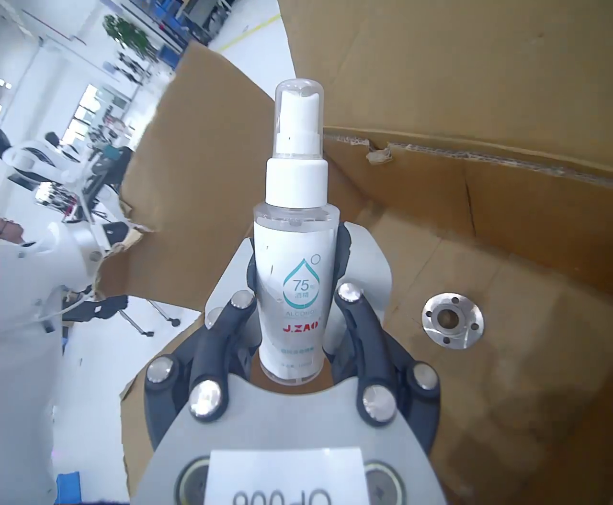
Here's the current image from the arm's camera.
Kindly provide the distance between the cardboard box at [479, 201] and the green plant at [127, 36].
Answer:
I get 6.331 metres.
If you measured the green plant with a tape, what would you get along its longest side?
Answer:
Approximately 1.073 metres.
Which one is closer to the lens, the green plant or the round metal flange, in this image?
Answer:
It's the round metal flange.
